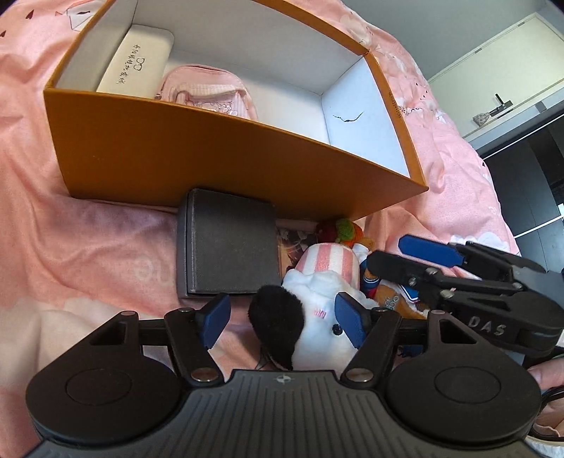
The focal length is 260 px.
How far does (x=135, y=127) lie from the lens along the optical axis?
0.11 meters

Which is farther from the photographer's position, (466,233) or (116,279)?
(466,233)

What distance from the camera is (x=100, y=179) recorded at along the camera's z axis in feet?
0.46

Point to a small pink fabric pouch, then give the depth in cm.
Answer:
(208, 88), 17.7 cm

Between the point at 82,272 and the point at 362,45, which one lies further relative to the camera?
the point at 362,45

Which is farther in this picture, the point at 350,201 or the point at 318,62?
the point at 318,62

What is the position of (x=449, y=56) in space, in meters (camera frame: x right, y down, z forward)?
(1.604, -1.715, 1.688)

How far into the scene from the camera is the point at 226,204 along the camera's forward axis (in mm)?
183

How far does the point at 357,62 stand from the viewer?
0.975 ft

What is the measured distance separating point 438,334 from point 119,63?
0.977 feet

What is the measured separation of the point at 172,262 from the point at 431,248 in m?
0.20

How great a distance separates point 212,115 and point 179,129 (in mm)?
19

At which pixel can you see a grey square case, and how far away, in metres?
[227, 246], 0.176 metres

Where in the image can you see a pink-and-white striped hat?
(329, 261)

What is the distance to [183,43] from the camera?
0.24 meters

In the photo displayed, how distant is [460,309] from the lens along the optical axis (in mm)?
107

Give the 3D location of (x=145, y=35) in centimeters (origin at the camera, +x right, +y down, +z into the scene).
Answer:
(-14.9, -21.6, 19.3)

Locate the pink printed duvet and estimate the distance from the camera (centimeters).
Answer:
(71, 246), 13.5 centimeters

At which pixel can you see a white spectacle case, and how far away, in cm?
[136,58], 18.2 cm

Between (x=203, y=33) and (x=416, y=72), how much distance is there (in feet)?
4.29

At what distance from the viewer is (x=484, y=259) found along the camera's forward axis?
0.16 meters

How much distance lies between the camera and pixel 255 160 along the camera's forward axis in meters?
0.15
